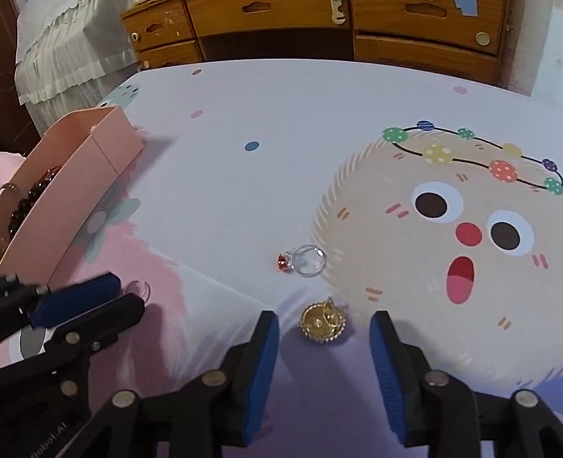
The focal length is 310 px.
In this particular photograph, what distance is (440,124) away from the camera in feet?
0.628

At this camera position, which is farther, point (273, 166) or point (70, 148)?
point (70, 148)

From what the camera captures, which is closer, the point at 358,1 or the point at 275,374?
the point at 275,374

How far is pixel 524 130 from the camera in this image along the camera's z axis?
0.173m

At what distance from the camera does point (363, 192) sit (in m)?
0.170

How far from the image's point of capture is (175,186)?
212 mm

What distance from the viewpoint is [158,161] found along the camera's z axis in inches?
9.33

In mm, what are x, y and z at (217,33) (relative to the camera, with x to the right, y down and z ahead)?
(-205, -567, 766)

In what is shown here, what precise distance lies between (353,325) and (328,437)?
51mm

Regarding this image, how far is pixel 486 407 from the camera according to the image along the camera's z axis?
0.058 m

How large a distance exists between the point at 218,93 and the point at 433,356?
28.5 cm

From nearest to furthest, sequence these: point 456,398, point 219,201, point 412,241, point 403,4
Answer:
point 456,398 → point 412,241 → point 219,201 → point 403,4

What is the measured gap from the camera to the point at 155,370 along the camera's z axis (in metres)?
0.136

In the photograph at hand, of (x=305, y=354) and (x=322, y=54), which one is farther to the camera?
(x=322, y=54)

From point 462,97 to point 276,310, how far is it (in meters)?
0.220

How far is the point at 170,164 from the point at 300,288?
0.151m

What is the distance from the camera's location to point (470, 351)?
0.106 metres

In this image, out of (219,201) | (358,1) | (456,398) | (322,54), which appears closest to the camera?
(456,398)

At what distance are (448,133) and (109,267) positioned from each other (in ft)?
0.813

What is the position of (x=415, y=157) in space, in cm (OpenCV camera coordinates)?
(8.2, -4.5, 17.7)

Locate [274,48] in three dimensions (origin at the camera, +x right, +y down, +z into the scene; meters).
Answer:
(-0.034, -0.498, 0.755)

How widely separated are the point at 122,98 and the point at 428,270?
0.423 meters

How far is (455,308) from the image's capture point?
0.392 feet
